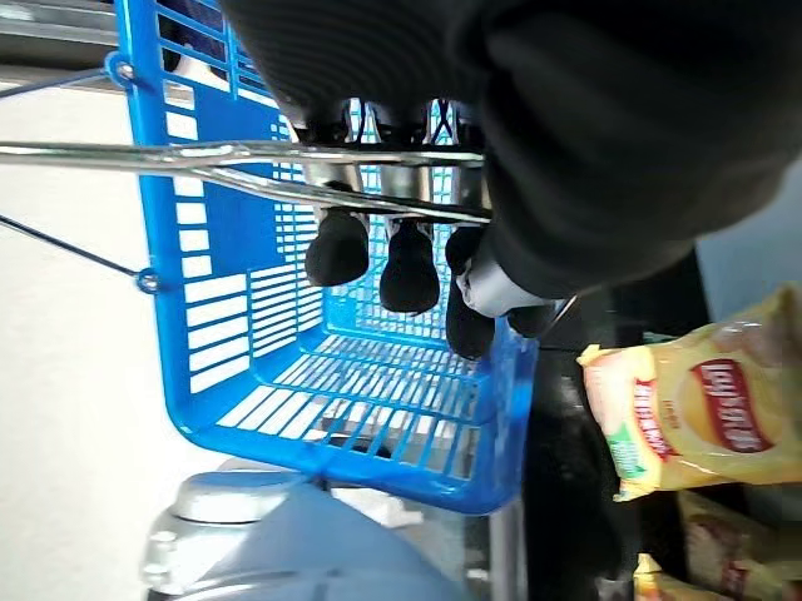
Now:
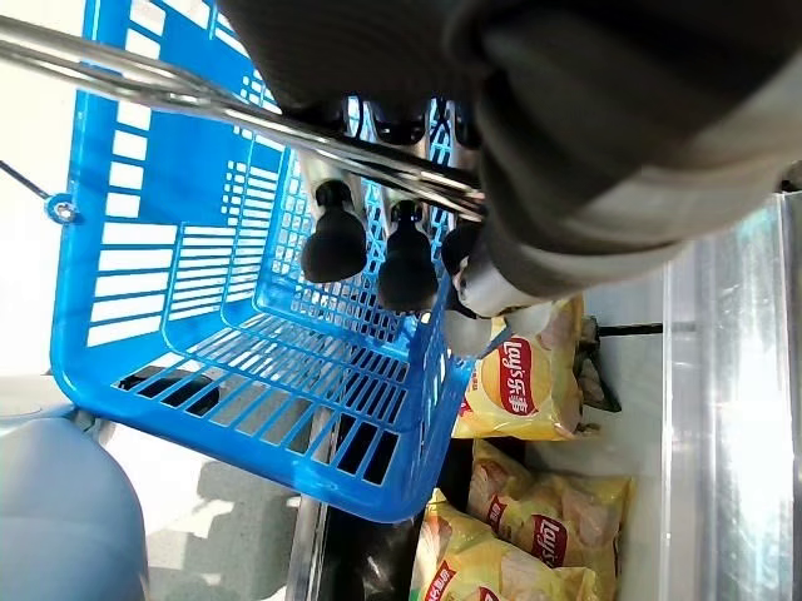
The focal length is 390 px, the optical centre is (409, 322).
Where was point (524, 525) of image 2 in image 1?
[781, 594]
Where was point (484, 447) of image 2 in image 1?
[695, 501]
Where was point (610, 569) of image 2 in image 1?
out of view
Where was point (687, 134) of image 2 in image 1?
on the gripper
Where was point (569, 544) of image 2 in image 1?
out of view
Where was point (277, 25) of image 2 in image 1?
on the gripper
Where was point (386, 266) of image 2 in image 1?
on the gripper
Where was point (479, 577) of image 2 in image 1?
out of view
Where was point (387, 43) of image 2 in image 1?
on the gripper
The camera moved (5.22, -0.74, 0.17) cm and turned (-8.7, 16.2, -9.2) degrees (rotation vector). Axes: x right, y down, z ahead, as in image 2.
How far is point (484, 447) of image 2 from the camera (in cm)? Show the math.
Same point in image 1: (695, 501)
Lens distortion: small
Without the rotation = (695, 501) rotated by (8.7, -16.2, 9.2) degrees = (521, 442)
Disparity in x = 521 - 484 = 37 px
Pixels from centre = 521 - 409 = 112 px
Depth = (focal length * move right - pixels from centre * move ahead) / disparity = (390 * 5.22 - 112 * 0.17) / 37 = (2035.8 - 19.04) / 37 = 2016.76 / 37 = 54.5 cm
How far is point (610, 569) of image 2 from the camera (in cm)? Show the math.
Same point in image 1: out of view, so can't triangulate
Depth by eye ~ 42.6 cm
